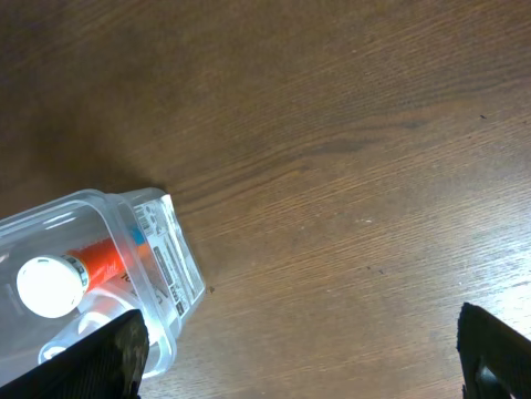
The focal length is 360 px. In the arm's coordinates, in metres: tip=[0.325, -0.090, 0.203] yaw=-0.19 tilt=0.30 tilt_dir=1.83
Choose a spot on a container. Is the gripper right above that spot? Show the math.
Container: at (2, 336)
Going straight down, the gripper lands at: (323, 200)
Offset right in the image ≈ -0.336 m
Offset up in the image ≈ -0.158 m
Image right, in the arm's axes = (cos(yaw), sin(yaw)) = (cos(-0.19), sin(-0.19)) = (0.982, -0.189)
Image up, in the arm's axes = (-sin(yaw), cos(yaw)) = (0.189, 0.982)
Move = offset right * image right + offset up * image up = -0.336 * (0.982, -0.189) + (-0.158) * (0.189, 0.982) = (-0.360, -0.092) m
Target = tip + move = (0.325, -0.090) + (-0.360, -0.092) = (-0.035, -0.182) m
Length of the move = sqrt((-0.360)^2 + (-0.092)^2) = 0.372 m
Lined up (within 0.02 m)? 0.372 >= 0.02, so no
